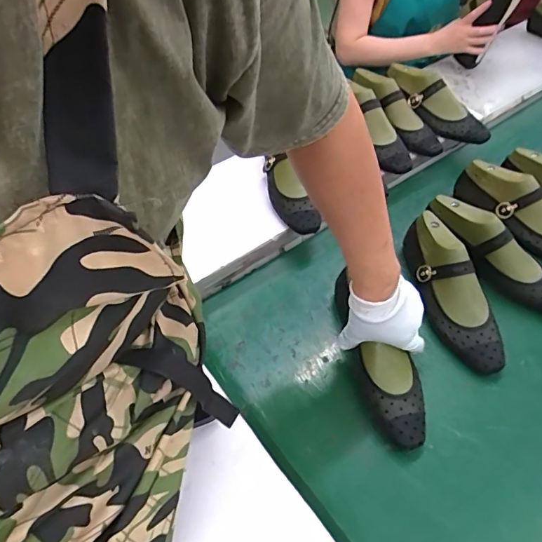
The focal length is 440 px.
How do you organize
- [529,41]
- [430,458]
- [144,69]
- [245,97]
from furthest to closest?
1. [529,41]
2. [430,458]
3. [245,97]
4. [144,69]

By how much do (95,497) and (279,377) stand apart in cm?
32.1

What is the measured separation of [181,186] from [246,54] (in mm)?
89

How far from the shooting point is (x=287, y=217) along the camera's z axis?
0.791 meters

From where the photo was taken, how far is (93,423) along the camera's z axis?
1.237 ft

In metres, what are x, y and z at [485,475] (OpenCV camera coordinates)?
(0.278, 0.264, 0.570)

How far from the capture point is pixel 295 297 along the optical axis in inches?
29.61

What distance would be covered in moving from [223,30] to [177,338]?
0.957 feet

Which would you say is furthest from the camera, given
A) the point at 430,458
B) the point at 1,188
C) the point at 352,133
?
the point at 430,458

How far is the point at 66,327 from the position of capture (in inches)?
9.81

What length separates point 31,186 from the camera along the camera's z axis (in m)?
0.188

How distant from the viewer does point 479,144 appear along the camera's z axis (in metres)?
0.954

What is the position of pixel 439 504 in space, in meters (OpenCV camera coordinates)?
(0.212, 0.292, 0.555)

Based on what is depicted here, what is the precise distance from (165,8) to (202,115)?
5.5cm

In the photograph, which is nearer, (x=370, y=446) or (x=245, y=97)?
(x=245, y=97)

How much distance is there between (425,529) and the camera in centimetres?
53.5

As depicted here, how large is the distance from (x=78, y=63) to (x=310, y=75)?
0.219 metres

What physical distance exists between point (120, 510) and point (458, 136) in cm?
95.9

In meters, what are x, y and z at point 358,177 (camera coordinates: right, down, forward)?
(0.096, -0.103, 0.474)

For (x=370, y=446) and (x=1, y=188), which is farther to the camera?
(x=370, y=446)

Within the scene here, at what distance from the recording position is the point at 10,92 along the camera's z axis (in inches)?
6.47

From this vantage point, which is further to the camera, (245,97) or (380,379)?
(380,379)

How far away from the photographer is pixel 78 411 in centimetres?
37.6
